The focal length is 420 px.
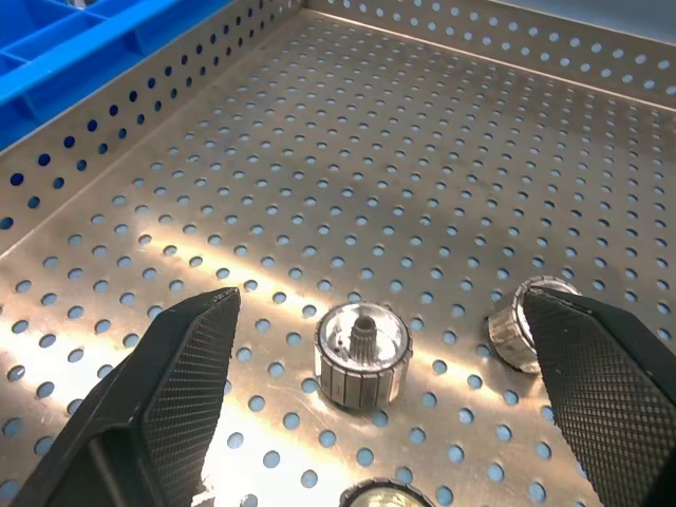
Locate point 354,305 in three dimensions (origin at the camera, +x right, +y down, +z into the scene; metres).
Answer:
(0.009, 0.023, 0.181)

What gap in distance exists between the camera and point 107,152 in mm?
246

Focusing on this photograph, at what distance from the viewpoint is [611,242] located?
0.809ft

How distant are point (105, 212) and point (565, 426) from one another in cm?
23.6

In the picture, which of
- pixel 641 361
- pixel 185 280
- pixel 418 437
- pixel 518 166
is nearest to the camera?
pixel 641 361

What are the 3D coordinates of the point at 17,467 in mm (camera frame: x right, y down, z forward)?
(-117, 80, 153)

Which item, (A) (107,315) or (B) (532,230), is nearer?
(A) (107,315)

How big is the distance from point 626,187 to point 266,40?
11.78 inches

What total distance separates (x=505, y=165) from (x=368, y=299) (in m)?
0.148

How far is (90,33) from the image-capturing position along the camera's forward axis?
21.9 centimetres

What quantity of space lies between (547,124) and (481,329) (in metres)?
0.195

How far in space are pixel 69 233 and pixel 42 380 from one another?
81mm

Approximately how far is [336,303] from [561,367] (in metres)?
0.132

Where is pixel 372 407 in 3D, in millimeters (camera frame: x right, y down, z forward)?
(17, 66, 178)

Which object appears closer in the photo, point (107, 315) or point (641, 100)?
point (107, 315)

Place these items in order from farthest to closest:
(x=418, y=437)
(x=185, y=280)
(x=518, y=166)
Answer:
1. (x=518, y=166)
2. (x=185, y=280)
3. (x=418, y=437)

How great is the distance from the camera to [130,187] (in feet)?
0.804

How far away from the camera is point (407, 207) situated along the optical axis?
0.830 feet

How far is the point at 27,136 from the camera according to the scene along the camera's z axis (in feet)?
0.638

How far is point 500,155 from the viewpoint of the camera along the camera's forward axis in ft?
0.948

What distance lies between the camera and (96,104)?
0.731ft

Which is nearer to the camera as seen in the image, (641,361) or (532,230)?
(641,361)

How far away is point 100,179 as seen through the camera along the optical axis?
246mm
